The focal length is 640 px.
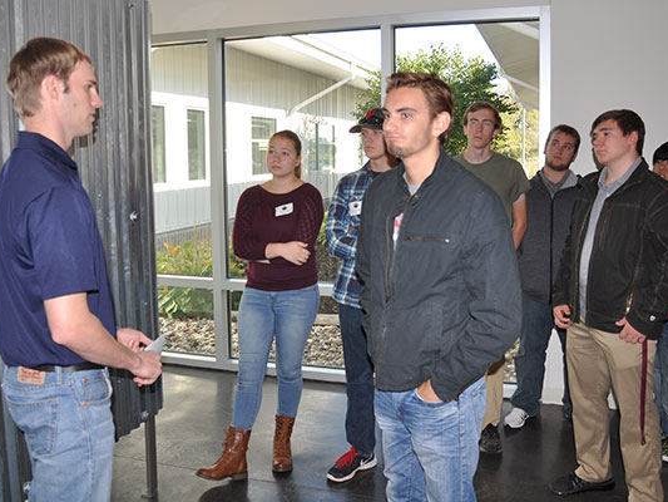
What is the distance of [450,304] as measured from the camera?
6.65 feet

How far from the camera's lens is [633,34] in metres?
4.53

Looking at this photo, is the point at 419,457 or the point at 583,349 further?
the point at 583,349

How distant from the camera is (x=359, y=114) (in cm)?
549

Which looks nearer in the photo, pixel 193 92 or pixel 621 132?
pixel 621 132

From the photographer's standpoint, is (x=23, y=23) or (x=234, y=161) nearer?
(x=23, y=23)

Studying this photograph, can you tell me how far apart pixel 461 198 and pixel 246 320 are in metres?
1.88

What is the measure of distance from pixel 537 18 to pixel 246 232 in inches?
112

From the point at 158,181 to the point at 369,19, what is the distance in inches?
95.8

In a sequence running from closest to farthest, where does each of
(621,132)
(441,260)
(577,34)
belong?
(441,260) < (621,132) < (577,34)

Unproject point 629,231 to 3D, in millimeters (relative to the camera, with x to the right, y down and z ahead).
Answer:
(1402, -92, 3026)

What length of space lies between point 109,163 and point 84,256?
1263 mm

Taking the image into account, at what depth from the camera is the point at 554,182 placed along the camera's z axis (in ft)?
14.4

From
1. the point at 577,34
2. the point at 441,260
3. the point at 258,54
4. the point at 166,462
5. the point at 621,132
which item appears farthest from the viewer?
the point at 258,54

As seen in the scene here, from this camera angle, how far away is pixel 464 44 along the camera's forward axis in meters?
5.04

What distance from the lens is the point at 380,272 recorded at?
7.11ft

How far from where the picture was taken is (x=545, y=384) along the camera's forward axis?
4.88 metres

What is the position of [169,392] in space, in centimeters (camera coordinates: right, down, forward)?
(-133, 114, 520)

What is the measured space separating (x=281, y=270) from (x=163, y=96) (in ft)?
10.3

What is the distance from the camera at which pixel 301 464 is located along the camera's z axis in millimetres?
3794

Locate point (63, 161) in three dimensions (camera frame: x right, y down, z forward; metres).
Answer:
(-0.75, -0.25, 1.79)

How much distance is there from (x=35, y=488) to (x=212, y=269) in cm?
408

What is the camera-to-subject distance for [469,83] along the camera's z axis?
16.8ft
